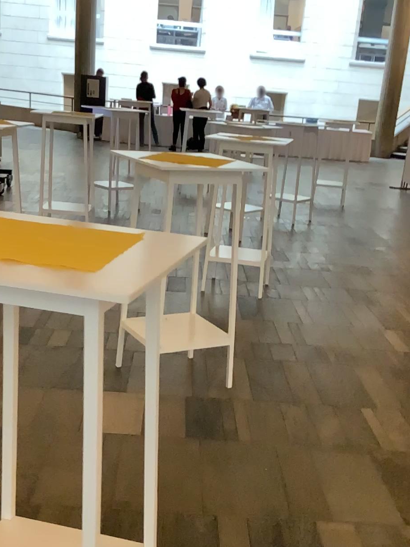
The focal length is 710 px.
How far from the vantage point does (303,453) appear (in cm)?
318

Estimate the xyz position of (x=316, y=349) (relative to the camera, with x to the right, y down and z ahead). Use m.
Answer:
(0.70, 0.48, 4.47)

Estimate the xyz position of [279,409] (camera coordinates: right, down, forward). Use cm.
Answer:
(38, 69, 360)

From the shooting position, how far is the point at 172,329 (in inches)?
152

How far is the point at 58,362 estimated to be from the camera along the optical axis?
4.04 metres

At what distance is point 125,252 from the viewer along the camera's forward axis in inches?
60.9

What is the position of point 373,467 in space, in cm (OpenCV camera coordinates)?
(75, 86, 311)

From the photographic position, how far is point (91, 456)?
1515 millimetres

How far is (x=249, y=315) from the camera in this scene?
4.97m

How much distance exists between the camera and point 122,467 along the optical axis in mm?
2853

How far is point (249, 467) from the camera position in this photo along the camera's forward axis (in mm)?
3017

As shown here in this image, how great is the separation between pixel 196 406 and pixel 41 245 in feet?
6.90

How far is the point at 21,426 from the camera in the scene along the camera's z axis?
3.07m
